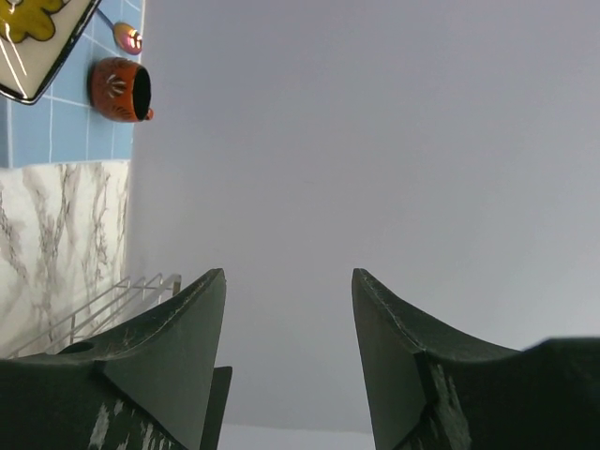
Query: Would telling the robot to swing its gripper rightward in the camera frame send it away from it or toward it, with respect to the brown cup?
Result: Away from it.
Query: If the gripper's shell got scuffed by the brown cup, which side, left or right in the camera's view, would the scuff least likely be on?
Result: Right.
